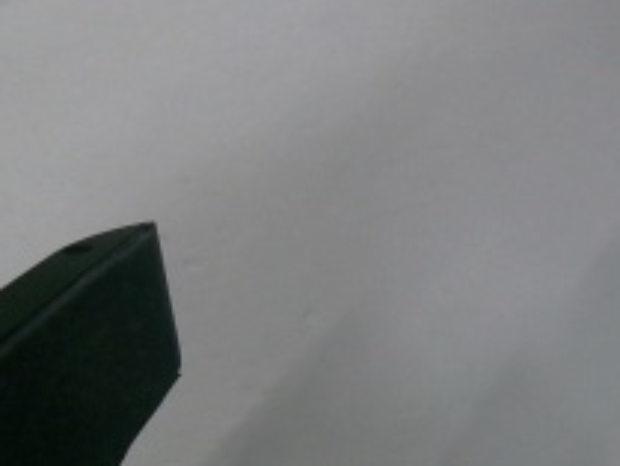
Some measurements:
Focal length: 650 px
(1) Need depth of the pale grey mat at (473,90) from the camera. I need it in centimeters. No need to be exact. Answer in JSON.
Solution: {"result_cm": 16}
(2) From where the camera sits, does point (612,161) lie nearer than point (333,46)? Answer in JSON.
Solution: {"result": true}
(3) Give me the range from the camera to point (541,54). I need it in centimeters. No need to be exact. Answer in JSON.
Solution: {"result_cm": 16}
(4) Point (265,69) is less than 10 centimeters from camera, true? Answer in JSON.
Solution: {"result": false}
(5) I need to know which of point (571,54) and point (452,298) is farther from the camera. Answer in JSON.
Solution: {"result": "point (571,54)"}
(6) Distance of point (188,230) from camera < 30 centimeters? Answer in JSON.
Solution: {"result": true}
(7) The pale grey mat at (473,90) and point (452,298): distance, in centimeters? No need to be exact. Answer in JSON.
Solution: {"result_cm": 6}
